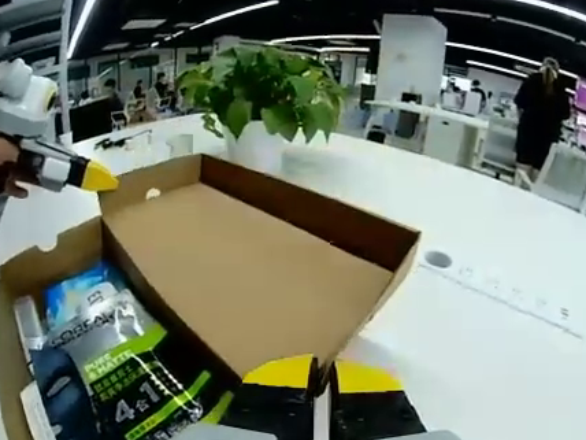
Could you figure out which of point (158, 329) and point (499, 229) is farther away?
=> Of point (158, 329) and point (499, 229), the one farther from the camera is point (499, 229).
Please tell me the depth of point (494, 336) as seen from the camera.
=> The depth of point (494, 336) is 24.1 centimeters.
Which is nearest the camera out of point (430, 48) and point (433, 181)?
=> Looking at point (430, 48) and point (433, 181), what sits nearer the lens is point (433, 181).
